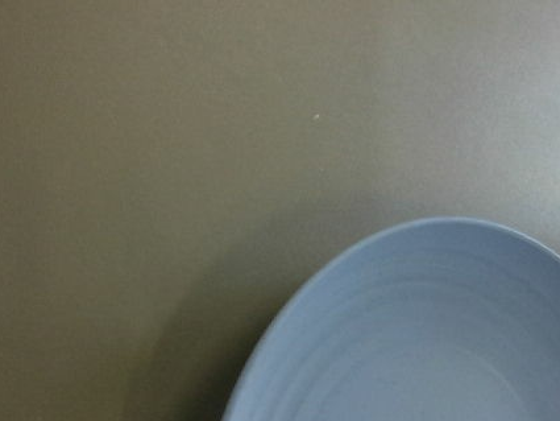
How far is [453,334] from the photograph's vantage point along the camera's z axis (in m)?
0.261

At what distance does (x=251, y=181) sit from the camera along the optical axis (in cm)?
23.4

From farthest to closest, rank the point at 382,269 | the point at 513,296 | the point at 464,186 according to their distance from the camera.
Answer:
the point at 464,186
the point at 513,296
the point at 382,269

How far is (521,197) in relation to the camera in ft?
1.014

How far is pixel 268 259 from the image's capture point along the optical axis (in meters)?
0.231

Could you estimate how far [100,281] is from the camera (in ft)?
0.647

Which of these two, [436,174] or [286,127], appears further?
[436,174]

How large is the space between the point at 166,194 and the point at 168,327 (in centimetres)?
4.7

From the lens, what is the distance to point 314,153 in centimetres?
25.2

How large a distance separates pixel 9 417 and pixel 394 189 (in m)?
0.175

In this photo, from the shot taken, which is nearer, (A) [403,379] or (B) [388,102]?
(A) [403,379]

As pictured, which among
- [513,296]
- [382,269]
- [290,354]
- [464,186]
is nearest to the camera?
[290,354]

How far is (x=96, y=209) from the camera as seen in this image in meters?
0.202

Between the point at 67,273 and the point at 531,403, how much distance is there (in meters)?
0.205

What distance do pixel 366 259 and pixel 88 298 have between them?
0.099 metres

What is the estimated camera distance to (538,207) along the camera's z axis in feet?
1.028

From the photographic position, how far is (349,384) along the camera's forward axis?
231 millimetres

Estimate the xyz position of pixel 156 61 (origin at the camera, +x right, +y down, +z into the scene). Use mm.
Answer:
(-46, -55, 225)

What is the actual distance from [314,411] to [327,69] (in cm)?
13.9

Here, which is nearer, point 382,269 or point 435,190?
point 382,269

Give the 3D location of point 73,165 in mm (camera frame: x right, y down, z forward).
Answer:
(-69, -15, 201)

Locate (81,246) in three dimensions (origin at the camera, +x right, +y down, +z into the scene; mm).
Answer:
(-65, 12, 197)

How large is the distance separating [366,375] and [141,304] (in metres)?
0.092
